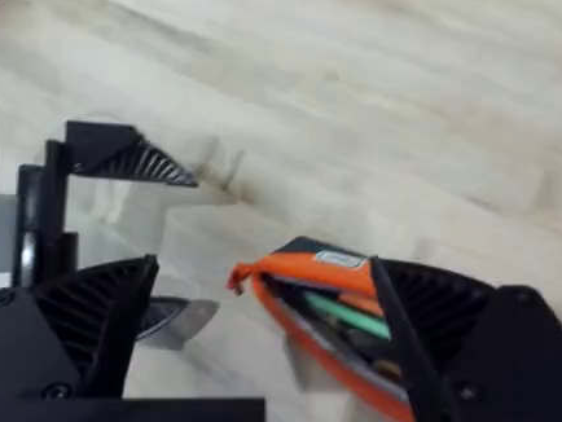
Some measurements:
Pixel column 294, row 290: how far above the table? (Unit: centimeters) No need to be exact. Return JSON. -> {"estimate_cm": 5}
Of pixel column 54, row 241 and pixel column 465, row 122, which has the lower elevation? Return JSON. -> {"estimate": "pixel column 465, row 122"}
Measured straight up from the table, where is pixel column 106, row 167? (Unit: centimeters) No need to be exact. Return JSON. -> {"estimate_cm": 12}
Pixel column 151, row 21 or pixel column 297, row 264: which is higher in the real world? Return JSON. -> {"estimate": "pixel column 297, row 264"}
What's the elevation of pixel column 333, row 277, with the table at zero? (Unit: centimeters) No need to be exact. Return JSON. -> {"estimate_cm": 7}
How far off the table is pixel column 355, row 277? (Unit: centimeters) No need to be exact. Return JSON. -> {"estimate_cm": 7}
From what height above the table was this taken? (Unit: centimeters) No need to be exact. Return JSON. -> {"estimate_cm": 41}
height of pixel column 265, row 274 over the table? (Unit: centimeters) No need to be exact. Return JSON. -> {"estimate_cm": 5}
